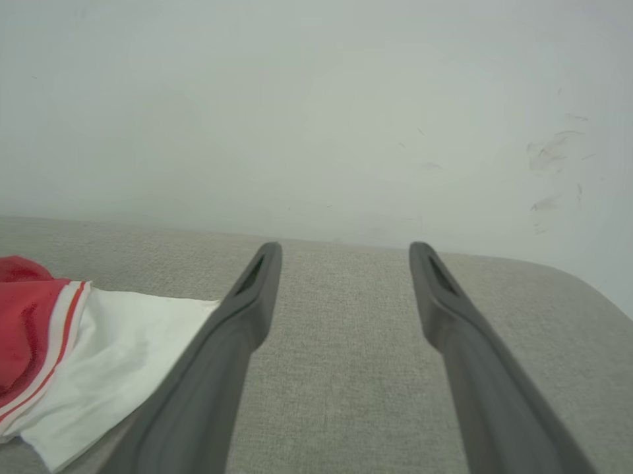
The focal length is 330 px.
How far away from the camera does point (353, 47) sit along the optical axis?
17.88 inches

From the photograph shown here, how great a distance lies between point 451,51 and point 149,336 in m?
0.504

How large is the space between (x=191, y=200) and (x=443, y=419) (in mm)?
529

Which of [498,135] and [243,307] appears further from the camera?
[498,135]

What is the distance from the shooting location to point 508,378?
0.060 metres

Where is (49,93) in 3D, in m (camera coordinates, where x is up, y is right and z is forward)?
(0.234, -0.434, 0.535)

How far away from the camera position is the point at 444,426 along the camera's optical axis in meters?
0.199

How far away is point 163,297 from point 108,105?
1.353 feet

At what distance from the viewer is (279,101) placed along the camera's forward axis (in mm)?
499

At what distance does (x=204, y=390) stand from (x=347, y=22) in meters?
0.506

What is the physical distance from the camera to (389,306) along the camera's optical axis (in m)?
0.297

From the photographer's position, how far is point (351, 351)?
0.806 feet

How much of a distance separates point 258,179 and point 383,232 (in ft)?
0.785

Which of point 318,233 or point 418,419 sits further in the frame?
point 318,233

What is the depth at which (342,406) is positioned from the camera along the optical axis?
0.207m

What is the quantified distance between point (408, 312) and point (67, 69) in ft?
2.038

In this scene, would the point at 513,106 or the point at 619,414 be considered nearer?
the point at 619,414

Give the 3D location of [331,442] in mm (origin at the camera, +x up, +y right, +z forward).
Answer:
(-121, 9, 187)

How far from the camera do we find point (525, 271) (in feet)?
1.252

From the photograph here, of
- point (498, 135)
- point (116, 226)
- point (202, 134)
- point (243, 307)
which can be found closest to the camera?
point (243, 307)

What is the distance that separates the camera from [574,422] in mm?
203

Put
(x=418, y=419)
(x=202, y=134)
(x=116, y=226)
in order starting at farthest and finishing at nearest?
1. (x=202, y=134)
2. (x=116, y=226)
3. (x=418, y=419)

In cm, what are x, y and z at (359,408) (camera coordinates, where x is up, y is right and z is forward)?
(-11.1, 2.8, 20.7)
